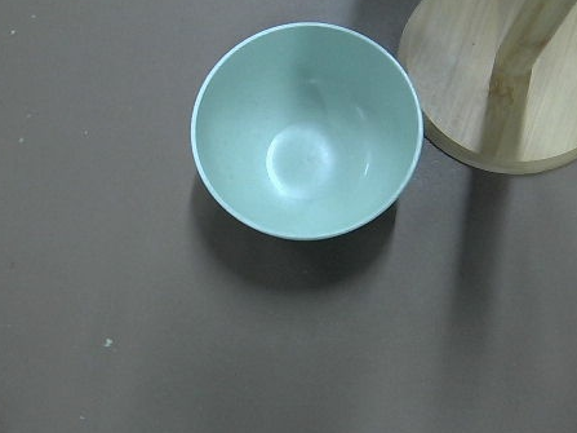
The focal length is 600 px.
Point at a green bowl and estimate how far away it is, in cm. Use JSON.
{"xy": [306, 126], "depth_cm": 39.3}
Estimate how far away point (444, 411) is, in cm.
36.0
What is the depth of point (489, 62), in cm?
39.2
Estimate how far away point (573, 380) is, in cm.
35.9
